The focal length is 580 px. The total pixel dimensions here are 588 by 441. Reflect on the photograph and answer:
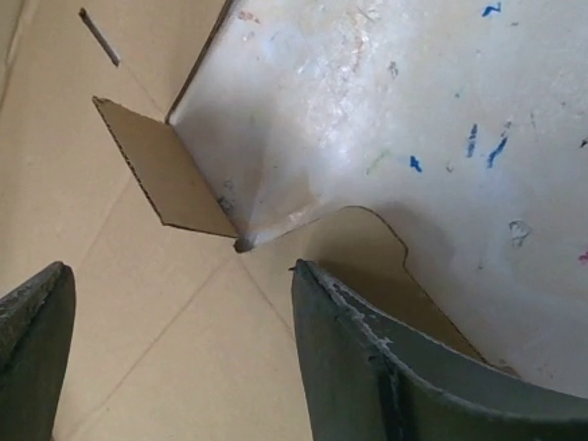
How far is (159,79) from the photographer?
18.4cm

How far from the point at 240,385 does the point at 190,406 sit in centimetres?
2.9

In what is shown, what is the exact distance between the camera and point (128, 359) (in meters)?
0.223

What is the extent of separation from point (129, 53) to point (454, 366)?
0.150m

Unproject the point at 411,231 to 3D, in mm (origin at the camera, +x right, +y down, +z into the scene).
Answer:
(26, 2, 141)

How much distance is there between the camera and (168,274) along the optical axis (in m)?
0.199

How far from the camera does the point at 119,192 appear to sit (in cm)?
20.9

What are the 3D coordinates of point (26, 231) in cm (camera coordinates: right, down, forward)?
(-12.7, 0.6, 26.1)

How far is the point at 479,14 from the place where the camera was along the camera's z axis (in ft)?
0.402

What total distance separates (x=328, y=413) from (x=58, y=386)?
0.059 m

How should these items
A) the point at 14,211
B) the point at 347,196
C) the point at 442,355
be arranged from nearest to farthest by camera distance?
the point at 442,355 < the point at 347,196 < the point at 14,211

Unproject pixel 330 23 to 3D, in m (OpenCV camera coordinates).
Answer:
(0.008, -0.048, 0.143)

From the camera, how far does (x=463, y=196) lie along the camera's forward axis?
0.132 meters

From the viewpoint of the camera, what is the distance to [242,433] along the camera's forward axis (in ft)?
0.620

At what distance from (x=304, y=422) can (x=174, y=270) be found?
65 millimetres

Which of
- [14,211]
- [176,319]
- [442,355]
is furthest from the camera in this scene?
[14,211]

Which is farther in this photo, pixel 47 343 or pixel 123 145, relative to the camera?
pixel 123 145

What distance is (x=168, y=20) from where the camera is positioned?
0.177 m

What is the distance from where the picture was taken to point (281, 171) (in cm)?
16.1

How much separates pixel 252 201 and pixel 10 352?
0.090 meters

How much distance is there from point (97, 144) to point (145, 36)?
4.9cm

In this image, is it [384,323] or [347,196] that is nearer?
[384,323]

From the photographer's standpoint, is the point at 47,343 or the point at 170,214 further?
the point at 170,214
